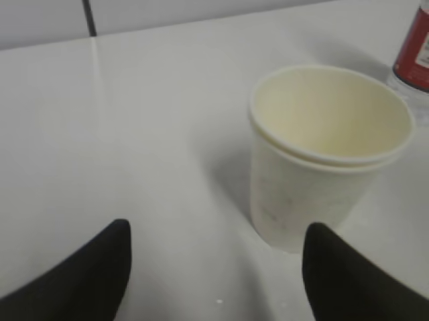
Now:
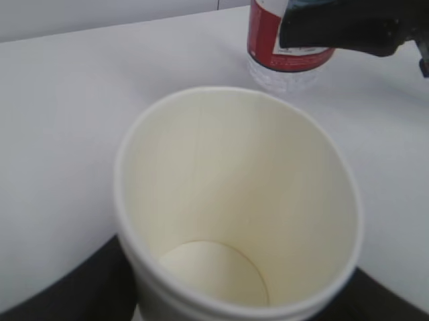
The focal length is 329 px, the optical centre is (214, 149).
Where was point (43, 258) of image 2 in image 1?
[210, 162]
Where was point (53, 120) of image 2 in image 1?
[213, 79]
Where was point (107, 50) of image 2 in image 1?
[251, 31]
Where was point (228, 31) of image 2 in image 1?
[361, 15]
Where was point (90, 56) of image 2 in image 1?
[237, 35]
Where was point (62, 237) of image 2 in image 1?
[222, 152]
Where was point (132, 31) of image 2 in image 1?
[271, 16]
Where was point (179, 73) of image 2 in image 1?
[312, 49]
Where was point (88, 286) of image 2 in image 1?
on the gripper
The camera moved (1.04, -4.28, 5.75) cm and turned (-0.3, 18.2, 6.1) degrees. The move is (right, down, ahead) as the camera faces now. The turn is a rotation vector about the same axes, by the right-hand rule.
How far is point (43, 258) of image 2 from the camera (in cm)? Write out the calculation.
In image 1: (210, 162)
Lens distortion: small
With the camera's turn undone = (210, 162) rotated by (0.3, -18.2, -6.1) degrees = (103, 167)
Disparity in y = 167 - 258 = -91 px
Pixels from centre = 167 - 149 = 18 px
Depth = (focal length * move down - pixels from centre * move ahead) / disparity = (329 * (-4.28) - 18 * 5.75) / (-91) = (-1408.12 - 103.5) / (-91) = -1511.62 / (-91) = 16.6 cm
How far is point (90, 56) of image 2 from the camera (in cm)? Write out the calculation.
In image 1: (237, 35)
Lens distortion: small
With the camera's turn undone = (237, 35) rotated by (0.3, -18.2, -6.1) degrees = (118, 33)
Disparity in x = 118 - 90 = 28 px
Pixels from centre = 118 - 214 = -96 px
Depth = (focal length * move right - pixels from centre * move ahead) / disparity = (329 * 1.04 - (-96) * 5.75) / 28 = (342.16 - (-552)) / 28 = 894.16 / 28 = 31.9 cm
